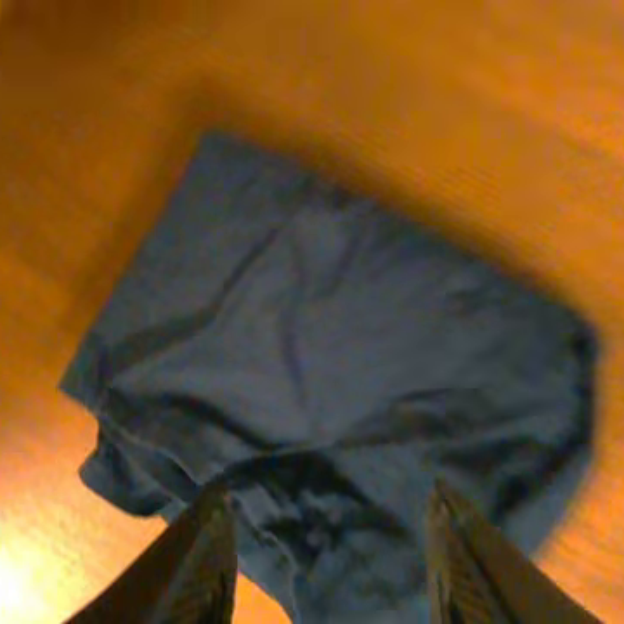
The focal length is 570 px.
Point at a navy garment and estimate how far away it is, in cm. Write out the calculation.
Position in the image: (335, 363)
Edge pixels: (118, 280), (550, 530)
Span in the image = √((550 - 118)² + (530 - 280)²) = 499 px
True span ≈ 28.2 cm
Distance = focal length · true span / span in the image = 570 · 28.2 / 499 = 32.2 cm
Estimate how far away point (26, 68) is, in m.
0.432
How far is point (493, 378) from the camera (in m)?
0.316
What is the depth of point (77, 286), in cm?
39.6
